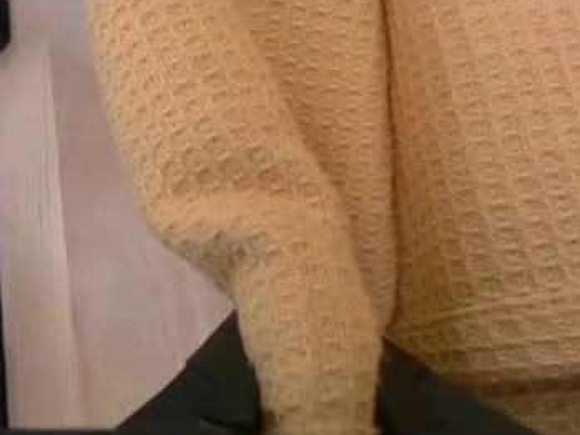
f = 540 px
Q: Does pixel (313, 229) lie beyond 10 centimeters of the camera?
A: nope
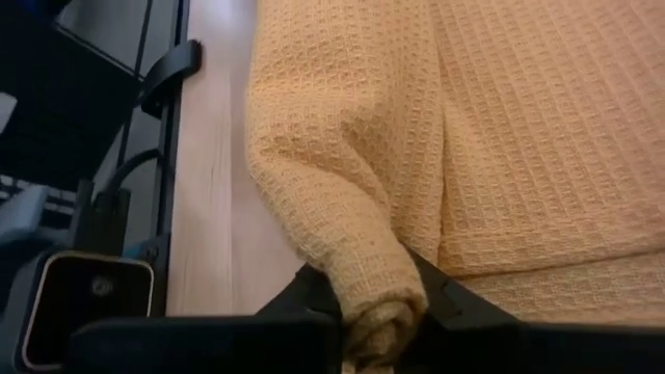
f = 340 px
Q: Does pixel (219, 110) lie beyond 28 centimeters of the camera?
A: nope
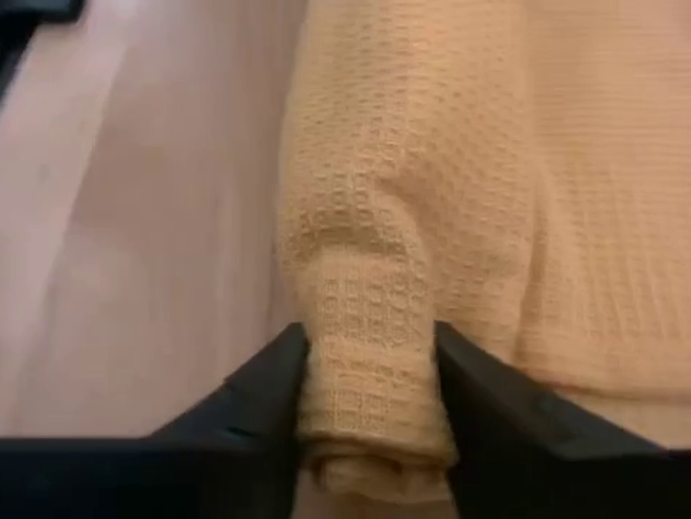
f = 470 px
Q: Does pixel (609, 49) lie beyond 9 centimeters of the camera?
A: yep
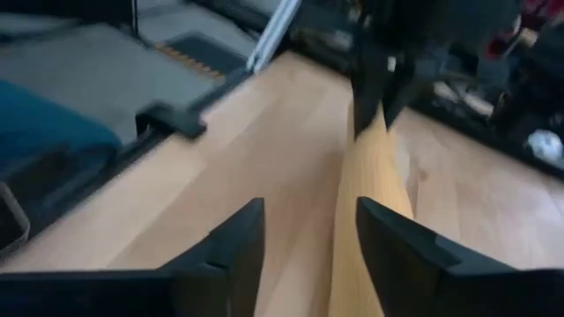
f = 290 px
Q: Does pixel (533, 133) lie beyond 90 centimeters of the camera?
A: nope
